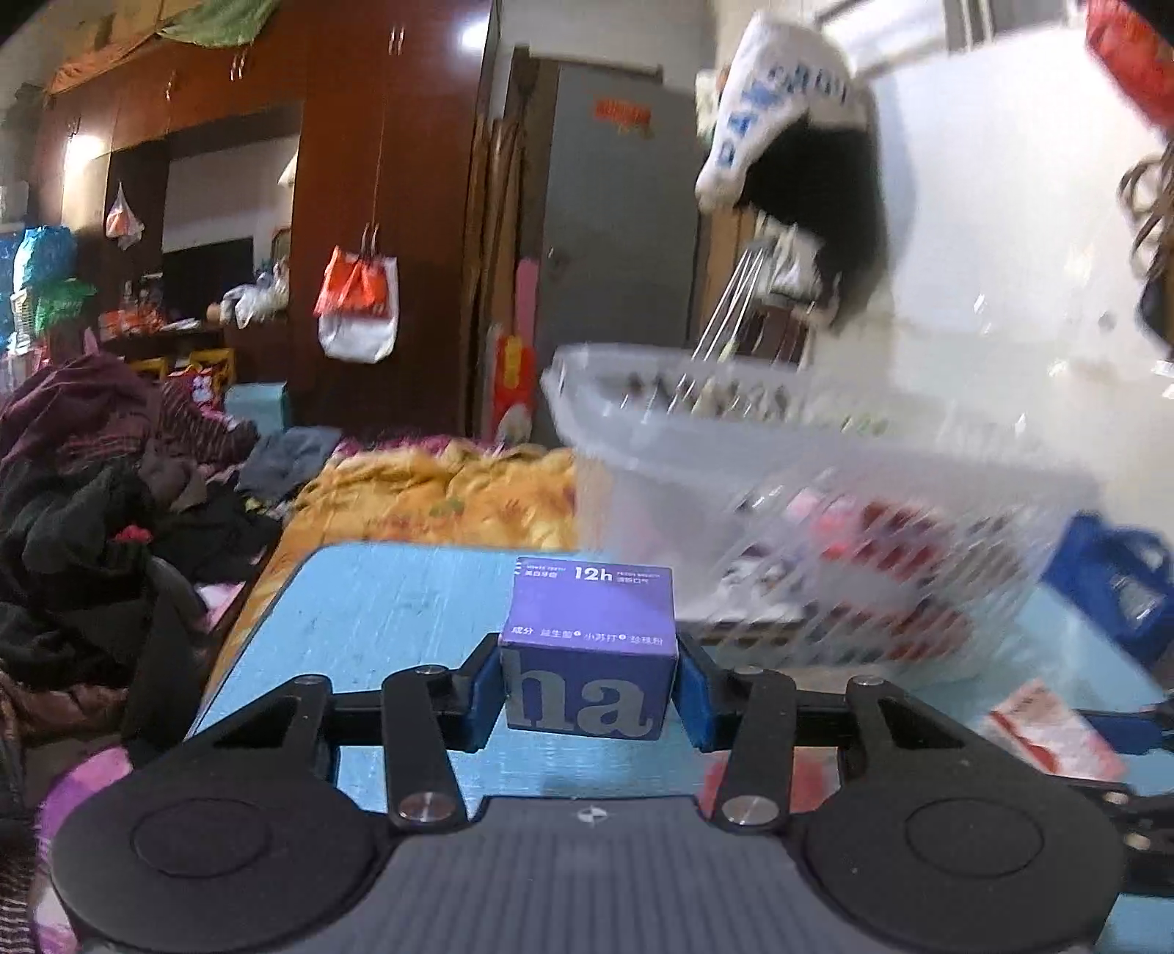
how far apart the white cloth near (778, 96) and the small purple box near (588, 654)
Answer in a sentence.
The white cloth and the small purple box are 1266mm apart.

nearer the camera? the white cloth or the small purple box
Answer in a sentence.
Of the small purple box and the white cloth, the one nearer the lens is the small purple box.

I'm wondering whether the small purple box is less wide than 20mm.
No

